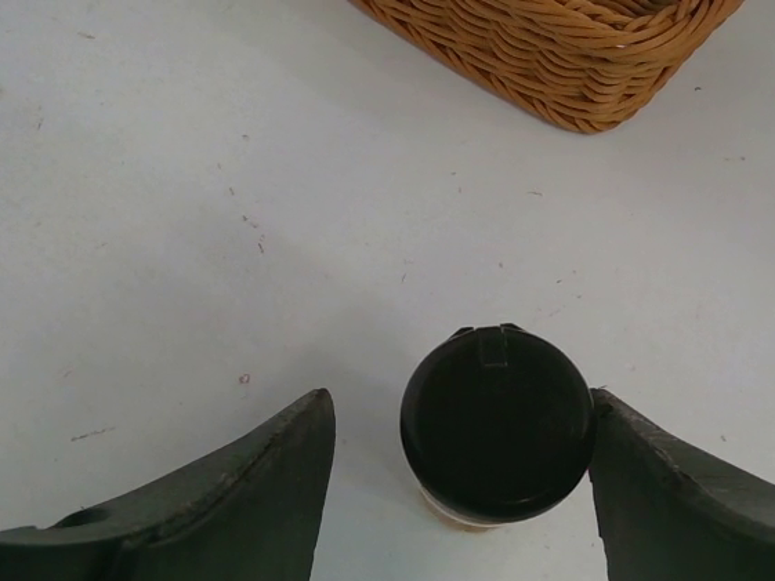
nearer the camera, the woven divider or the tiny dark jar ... The tiny dark jar.
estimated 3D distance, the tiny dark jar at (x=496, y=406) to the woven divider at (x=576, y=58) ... 16.8 cm.
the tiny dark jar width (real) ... 4.0 cm.
